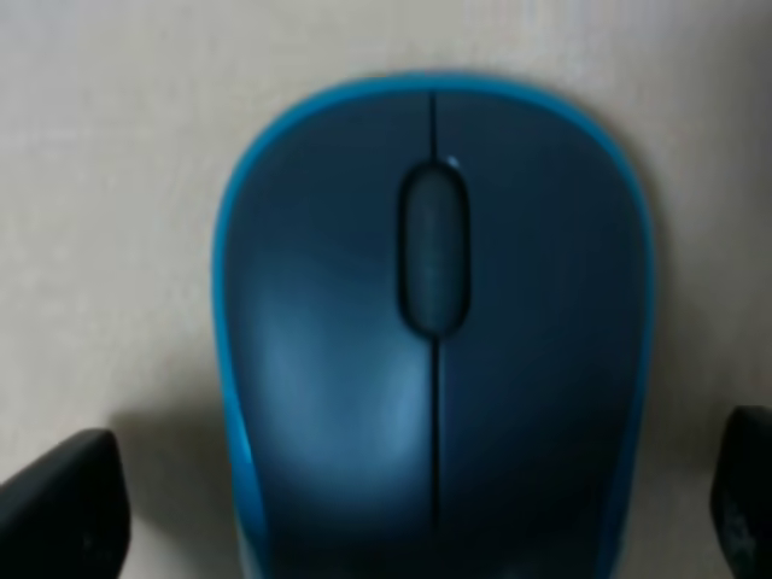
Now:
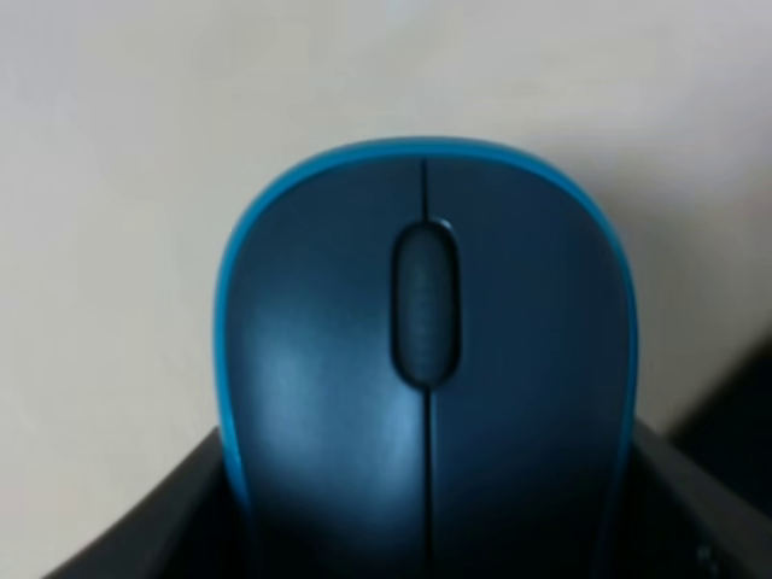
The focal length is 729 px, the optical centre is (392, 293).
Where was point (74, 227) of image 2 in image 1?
out of view
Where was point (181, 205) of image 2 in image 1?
[64, 300]
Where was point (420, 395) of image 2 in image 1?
moved
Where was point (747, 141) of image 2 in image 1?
out of view
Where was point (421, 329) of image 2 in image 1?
moved
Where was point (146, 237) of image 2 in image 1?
[5, 351]
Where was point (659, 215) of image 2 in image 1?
out of view
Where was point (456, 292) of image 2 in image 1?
moved
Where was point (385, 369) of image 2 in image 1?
moved
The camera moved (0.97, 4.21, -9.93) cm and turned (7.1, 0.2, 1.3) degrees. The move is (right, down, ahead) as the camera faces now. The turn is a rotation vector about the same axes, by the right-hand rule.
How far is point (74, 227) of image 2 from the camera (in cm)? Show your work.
In image 1: out of view, so can't triangulate
Depth by eye ≈ 21.5 cm
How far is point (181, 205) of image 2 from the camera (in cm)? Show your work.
In image 1: (64, 300)
Lens distortion: small
With the camera's turn undone = (64, 300) rotated by (-7.1, -0.2, -1.3) degrees = (59, 399)
Parallax in y = 399 - 205 = 194 px
Pixels from centre = 399 - 293 = 106 px
Depth = (focal length * move down - pixels from centre * move ahead) / parallax = (729 * 4.21 - 106 * (-9.93)) / 194 = (3069.09 - (-1052.58)) / 194 = 4121.67 / 194 = 21.2 cm
